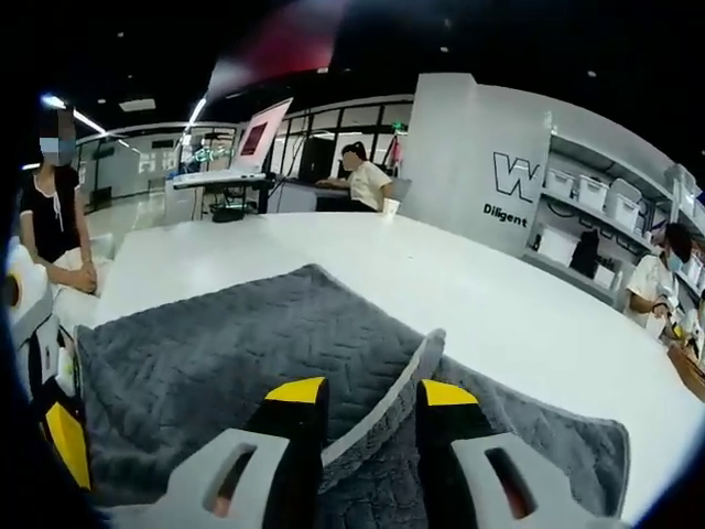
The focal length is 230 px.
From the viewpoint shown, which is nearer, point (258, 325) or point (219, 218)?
point (258, 325)

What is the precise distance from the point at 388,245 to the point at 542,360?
442mm

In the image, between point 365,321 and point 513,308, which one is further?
point 513,308

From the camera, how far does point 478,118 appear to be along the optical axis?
6.582 feet

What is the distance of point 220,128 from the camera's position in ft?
13.41

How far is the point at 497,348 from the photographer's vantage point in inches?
9.68

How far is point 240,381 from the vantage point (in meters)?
0.14

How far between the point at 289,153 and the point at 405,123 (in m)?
3.02

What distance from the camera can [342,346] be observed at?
7.88 inches

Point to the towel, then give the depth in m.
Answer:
(221, 342), 0.167 m

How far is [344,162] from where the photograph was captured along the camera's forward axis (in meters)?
2.19

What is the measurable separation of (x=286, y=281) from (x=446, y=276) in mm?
313

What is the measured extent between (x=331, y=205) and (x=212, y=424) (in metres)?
2.26

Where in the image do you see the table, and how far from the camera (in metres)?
(463, 276), 0.474 metres

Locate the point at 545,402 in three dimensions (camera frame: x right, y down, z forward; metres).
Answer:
(0.187, 0.132, 0.160)

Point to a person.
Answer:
[50, 219]

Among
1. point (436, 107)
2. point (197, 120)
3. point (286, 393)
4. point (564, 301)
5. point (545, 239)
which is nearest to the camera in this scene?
point (286, 393)

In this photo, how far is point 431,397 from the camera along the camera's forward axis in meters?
0.09

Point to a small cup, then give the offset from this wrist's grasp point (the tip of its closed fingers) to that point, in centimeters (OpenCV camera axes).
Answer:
(391, 205), offset (10.0, -35.9, 84.4)

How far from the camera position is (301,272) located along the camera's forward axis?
0.31m

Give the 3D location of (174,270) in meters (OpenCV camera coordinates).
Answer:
(-0.291, -0.008, 0.265)
